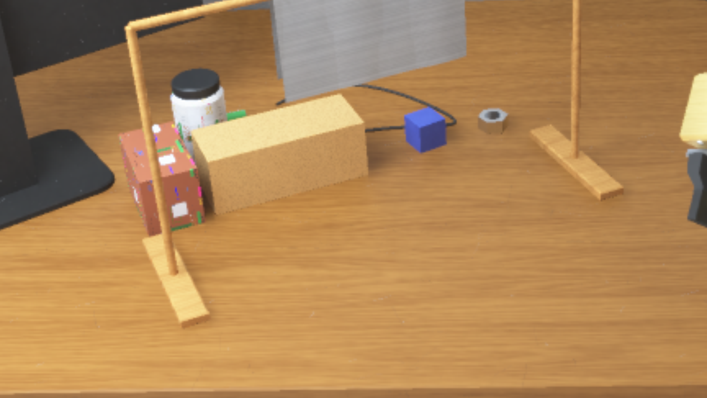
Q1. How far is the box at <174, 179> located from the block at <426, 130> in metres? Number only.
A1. 0.31

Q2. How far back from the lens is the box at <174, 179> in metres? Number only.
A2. 1.38

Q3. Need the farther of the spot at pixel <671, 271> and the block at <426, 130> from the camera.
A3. block at <426, 130>

